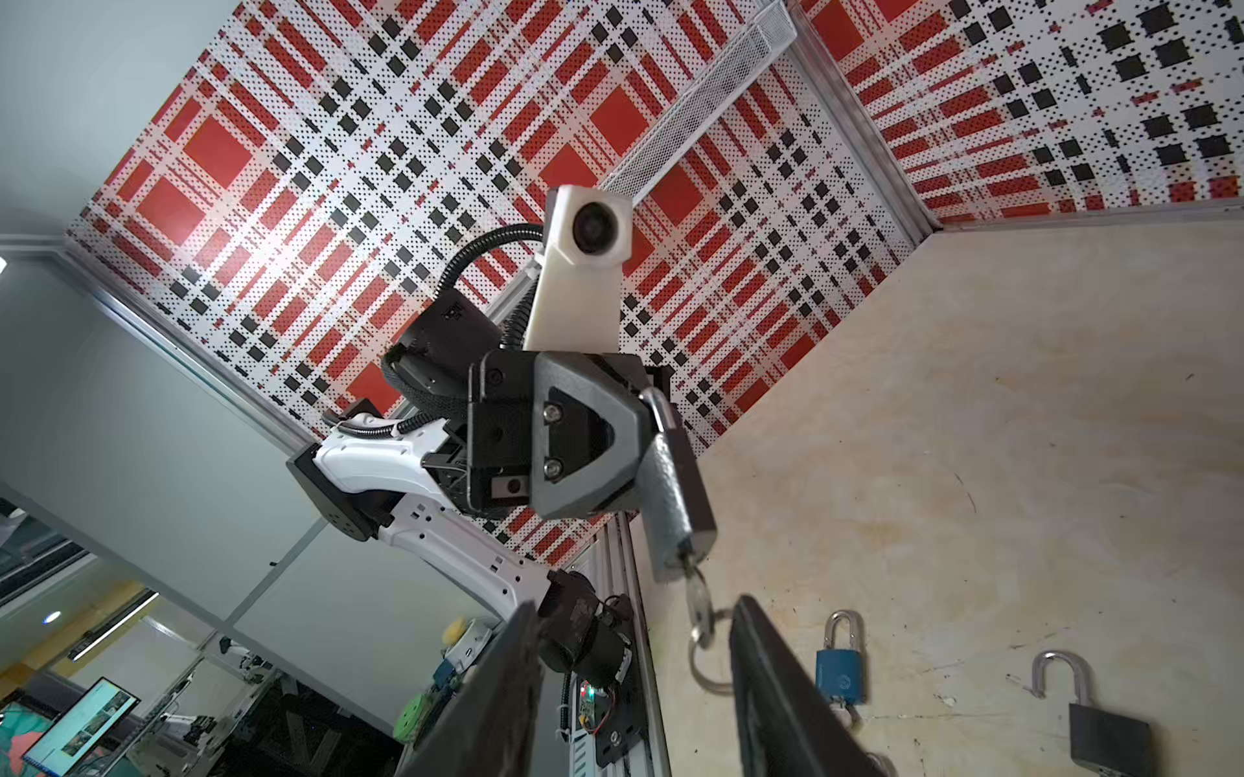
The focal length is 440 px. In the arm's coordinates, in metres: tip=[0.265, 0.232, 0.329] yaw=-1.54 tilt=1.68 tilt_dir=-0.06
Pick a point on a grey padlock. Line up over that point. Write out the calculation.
Grey padlock: at (672, 498)
Spot straight below the gripper: below the picture
Offset right in the picture ≈ 0.020 m
Offset up in the picture ≈ 0.023 m
Picture right, in the arm's axes = (cos(yaw), sin(yaw)) = (cos(-1.54), sin(-1.54)) = (0.031, -1.000)
Picture up, in the arm's axes = (-sin(yaw), cos(yaw)) = (1.000, 0.031)
Move = offset right * picture right + offset up * picture up = 0.020 * (0.031, -1.000) + 0.023 * (1.000, 0.031) = (0.024, -0.019) m
Goal = tip + move = (0.265, 0.232) + (0.024, -0.019) = (0.289, 0.213) m
Length of the move = sqrt(0.024^2 + (-0.019)^2) = 0.031 m
Lined up before moving (within 0.02 m)? 0.031 >= 0.02, so no
